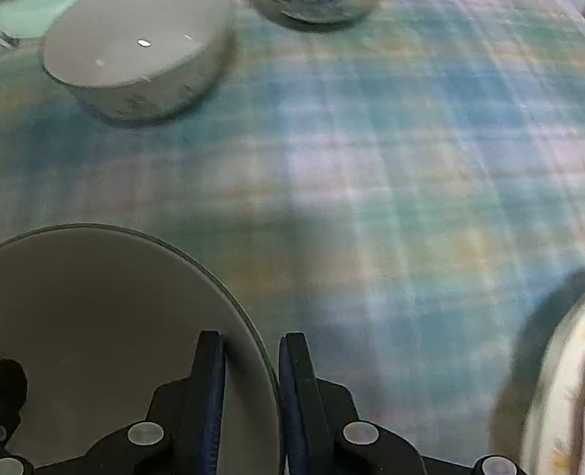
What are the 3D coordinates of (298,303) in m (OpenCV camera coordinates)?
(0.003, 0.035, 0.240)

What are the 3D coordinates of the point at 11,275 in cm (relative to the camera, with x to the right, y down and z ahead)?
(-9.2, 1.3, 12.8)

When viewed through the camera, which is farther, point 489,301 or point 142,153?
point 142,153

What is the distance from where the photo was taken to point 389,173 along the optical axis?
0.915 feet

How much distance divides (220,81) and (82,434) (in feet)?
0.845

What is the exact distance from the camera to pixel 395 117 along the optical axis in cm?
30.1

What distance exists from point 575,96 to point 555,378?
0.262 metres

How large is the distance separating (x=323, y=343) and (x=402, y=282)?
57 mm

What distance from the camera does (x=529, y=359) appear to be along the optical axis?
0.225 metres

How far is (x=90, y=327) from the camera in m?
0.138

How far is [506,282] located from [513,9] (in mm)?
302

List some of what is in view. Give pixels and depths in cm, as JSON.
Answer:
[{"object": "plaid cloth", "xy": [399, 142], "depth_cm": 29.1}, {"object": "plain bowl", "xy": [139, 54], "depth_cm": 29.4}]

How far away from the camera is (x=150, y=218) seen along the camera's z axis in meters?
0.262

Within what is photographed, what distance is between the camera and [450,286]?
0.245 meters

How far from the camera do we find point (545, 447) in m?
0.166

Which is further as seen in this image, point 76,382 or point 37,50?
point 37,50

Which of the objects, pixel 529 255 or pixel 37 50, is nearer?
pixel 529 255

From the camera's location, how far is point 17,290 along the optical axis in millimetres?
129
